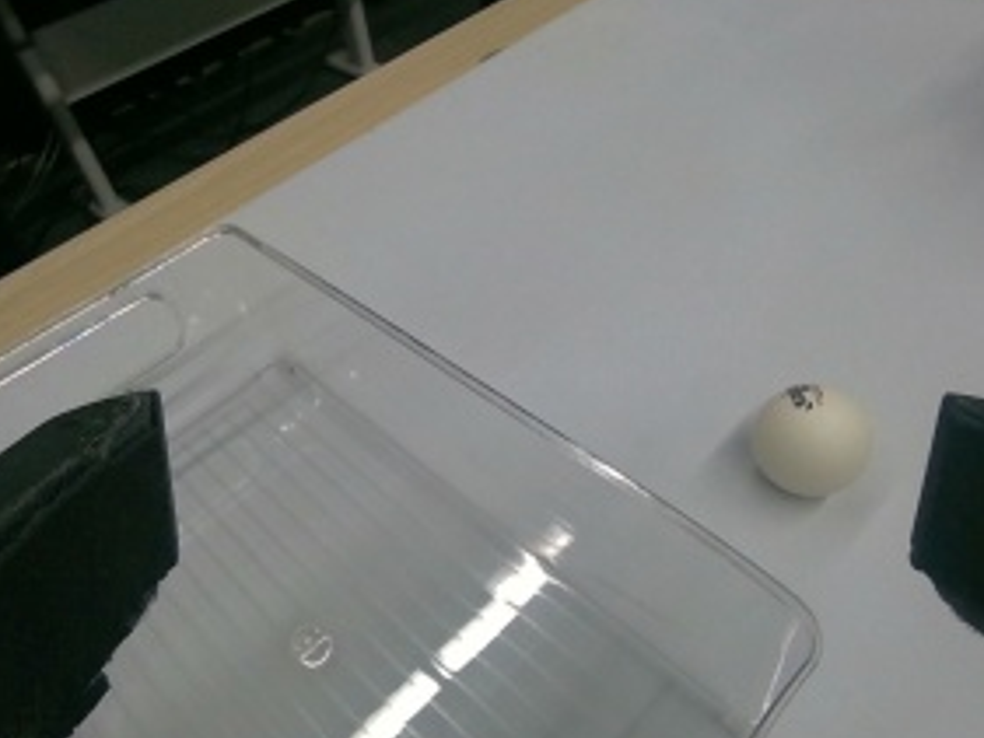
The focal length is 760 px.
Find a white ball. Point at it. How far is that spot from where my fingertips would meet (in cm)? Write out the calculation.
Where the fingertips would meet: pixel (541, 418), depth ~ 11.4 cm
White ball: pixel (814, 428), depth ~ 26.3 cm
Forward = object depth - fingertip depth = 26.3 - 11.4 = 14.9 cm
Right of the fingertips ~ 10.8 cm
Down from the fingertips ~ 1.4 cm
Distance = sqrt(forward**2 + right**2 + down**2) = sqrt(14.9**2 + 10.8**2 + 1.4**2) = 18.5 cm
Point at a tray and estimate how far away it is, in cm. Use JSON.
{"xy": [446, 613], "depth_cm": 27.3}
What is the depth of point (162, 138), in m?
2.01
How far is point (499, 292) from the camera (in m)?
0.39
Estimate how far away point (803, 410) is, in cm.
26.7
